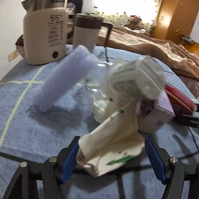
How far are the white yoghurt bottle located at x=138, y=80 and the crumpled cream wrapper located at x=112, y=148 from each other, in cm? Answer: approx 7.5cm
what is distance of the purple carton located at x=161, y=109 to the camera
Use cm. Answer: 11.4cm or so.
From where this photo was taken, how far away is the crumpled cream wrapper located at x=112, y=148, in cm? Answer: Around 11.0cm.
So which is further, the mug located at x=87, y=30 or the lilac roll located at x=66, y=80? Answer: The mug is the farther one.
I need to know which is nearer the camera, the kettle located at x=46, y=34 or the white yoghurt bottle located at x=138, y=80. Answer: That would be the white yoghurt bottle.
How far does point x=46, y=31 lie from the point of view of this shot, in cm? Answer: It's 21.6cm away.
